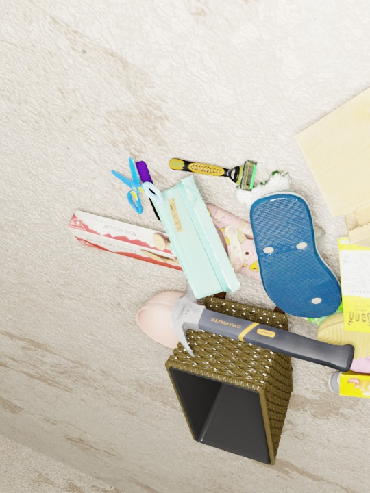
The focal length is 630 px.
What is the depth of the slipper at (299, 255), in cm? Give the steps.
Edge pixels: (265, 195), (314, 317)
Physical span across the view: about 20.1 cm
Span in the image = sqrt((314 - 265)^2 + (317 - 195)^2) = 131 px
Distance = focal length * physical span / span in the image = 630 * 20.1 / 131 = 96.7 cm
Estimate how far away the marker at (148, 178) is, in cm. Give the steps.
Edge pixels: (140, 160), (158, 219)
Physical span across the view: about 10.2 cm
Span in the image = sqrt((158 - 140)^2 + (219 - 160)^2) = 62 px
Distance = focal length * physical span / span in the image = 630 * 10.2 / 62 = 103.6 cm
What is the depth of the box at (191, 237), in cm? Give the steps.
Edge pixels: (171, 187), (218, 293)
Physical span across the view: about 18.2 cm
Span in the image = sqrt((218 - 171)^2 + (293 - 187)^2) = 116 px
Distance = focal length * physical span / span in the image = 630 * 18.2 / 116 = 98.8 cm
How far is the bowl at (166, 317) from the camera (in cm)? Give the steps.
Edge pixels: (137, 312), (198, 328)
Physical span across the view: about 12.7 cm
Span in the image = sqrt((198 - 137)^2 + (328 - 312)^2) = 63 px
Distance = focal length * physical span / span in the image = 630 * 12.7 / 63 = 127.0 cm
